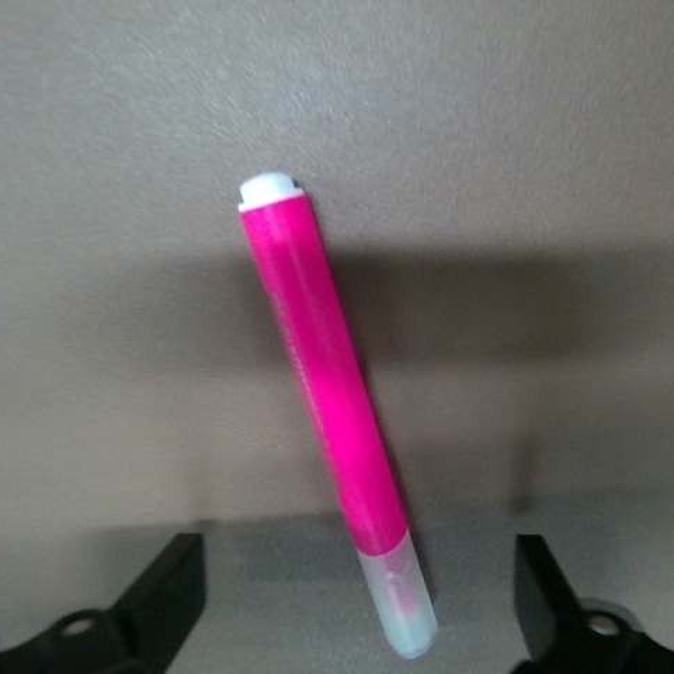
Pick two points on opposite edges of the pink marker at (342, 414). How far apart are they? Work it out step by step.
Actual size ≈ 1.5 cm
Endpoints: (314, 424), (371, 405)
Apparent size = sqrt((371 - 314)^2 + (424 - 405)^2) = 60 px
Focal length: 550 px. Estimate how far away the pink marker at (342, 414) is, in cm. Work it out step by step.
Distance = focal length * actual size / apparent size = 550 * 1.5 / 60 = 13.8 cm
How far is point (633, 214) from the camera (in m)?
0.137
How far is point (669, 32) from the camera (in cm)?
12.4
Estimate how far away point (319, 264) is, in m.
0.129
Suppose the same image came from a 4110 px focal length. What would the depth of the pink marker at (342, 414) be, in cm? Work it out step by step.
Distance = focal length * actual size / apparent size = 4110 * 1.5 / 60 = 102.8 cm
